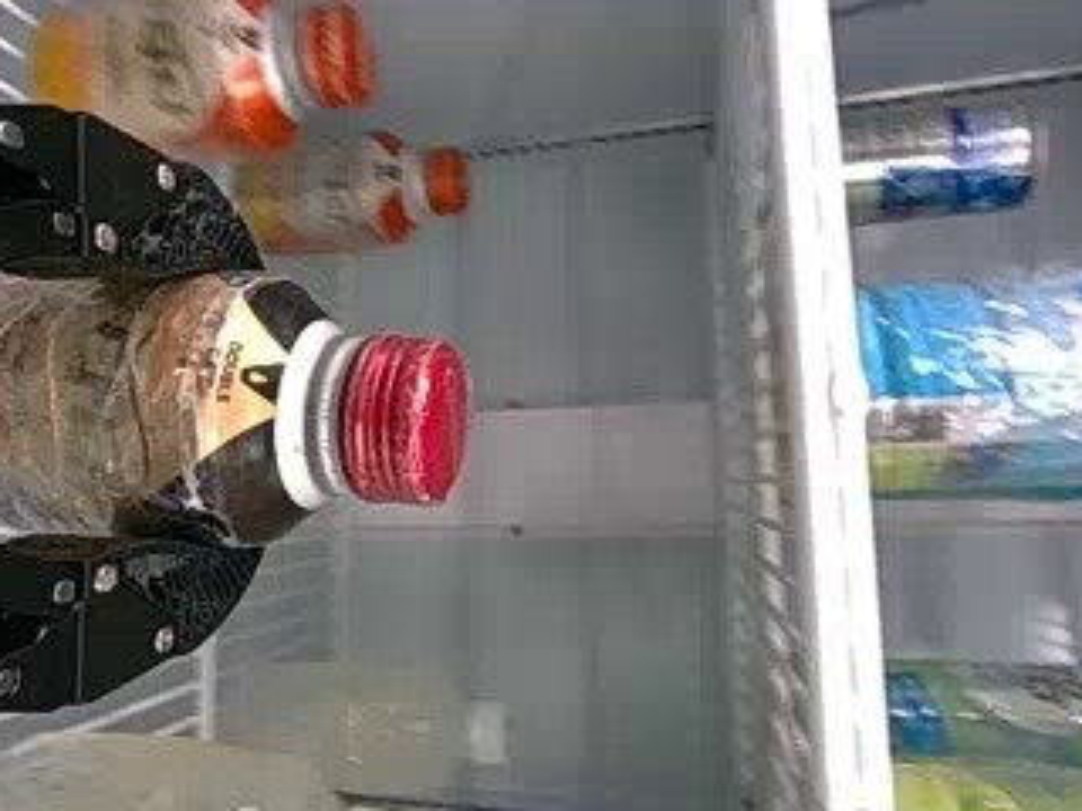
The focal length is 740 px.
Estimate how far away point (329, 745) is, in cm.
37.7
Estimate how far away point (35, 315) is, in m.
0.161
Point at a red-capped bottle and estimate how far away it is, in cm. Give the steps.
Position in the image: (106, 410)
Endpoints: (175, 282), (175, 522)
Size in pixels = 522 - 282 = 240 px
Actual size ~ 5.1 cm
Depth = focal length * actual size / size in pixels = 740 * 5.1 / 240 = 15.7 cm
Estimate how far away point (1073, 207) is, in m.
0.471
